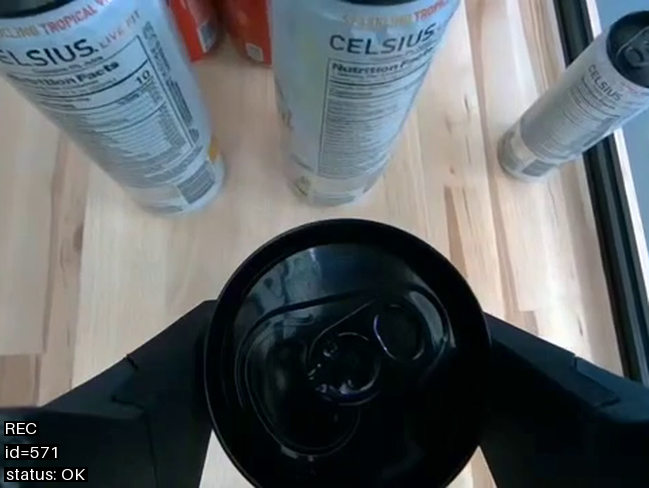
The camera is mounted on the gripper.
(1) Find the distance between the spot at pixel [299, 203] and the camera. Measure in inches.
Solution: Around 9.9 inches.
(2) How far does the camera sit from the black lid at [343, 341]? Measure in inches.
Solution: Around 3.3 inches.
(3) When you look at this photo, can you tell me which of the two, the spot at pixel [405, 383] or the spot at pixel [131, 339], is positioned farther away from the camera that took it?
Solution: The spot at pixel [131, 339].
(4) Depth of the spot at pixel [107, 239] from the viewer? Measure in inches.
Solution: Around 9.4 inches.
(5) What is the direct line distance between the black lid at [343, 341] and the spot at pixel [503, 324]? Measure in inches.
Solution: Around 1.4 inches.
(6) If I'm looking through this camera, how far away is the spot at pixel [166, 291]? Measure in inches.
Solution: Around 9.2 inches.
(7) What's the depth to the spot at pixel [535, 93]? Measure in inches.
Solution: Around 17.5 inches.
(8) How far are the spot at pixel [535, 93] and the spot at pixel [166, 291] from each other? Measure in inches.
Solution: Around 15.9 inches.
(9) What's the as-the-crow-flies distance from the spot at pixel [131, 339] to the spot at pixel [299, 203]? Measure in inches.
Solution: Around 4.6 inches.
